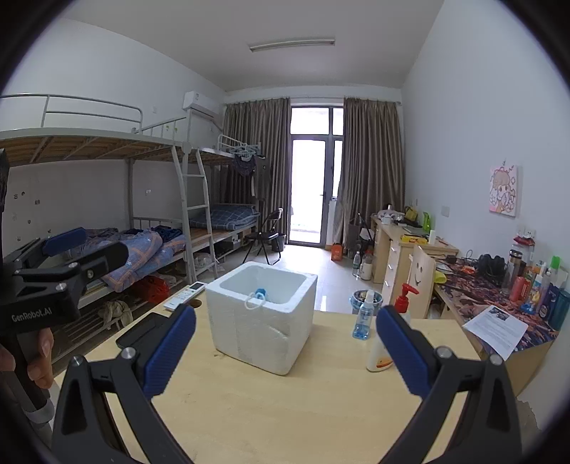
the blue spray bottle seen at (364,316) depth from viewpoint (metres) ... 0.48
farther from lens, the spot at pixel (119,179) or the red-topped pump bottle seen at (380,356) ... spot at pixel (119,179)
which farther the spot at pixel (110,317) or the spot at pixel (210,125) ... spot at pixel (210,125)
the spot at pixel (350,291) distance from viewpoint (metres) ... 2.36
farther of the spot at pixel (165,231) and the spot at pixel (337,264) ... spot at pixel (337,264)
